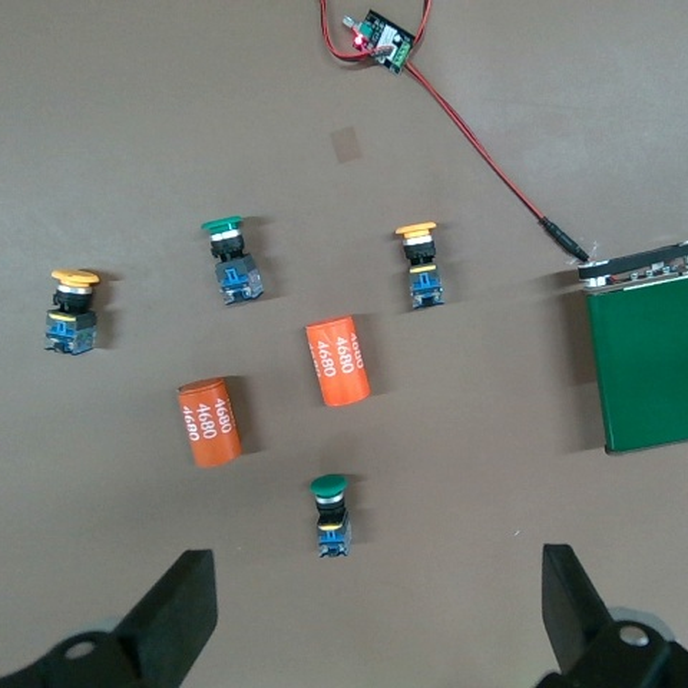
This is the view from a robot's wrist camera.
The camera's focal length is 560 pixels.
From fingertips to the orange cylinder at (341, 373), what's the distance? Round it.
0.37 m away.
